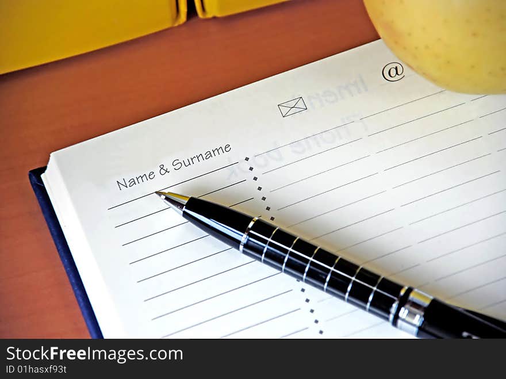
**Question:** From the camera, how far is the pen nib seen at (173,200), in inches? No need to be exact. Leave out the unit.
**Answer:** 10

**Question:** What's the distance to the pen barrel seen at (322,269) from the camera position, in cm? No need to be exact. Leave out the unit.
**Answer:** 24

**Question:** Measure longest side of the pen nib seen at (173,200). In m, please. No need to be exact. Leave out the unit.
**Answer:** 0.01

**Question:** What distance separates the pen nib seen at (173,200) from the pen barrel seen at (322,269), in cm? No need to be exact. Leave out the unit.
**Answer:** 5

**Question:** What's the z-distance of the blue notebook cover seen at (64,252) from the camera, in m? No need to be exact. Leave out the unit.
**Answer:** 0.26

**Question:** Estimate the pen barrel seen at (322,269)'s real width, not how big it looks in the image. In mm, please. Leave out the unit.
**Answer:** 12

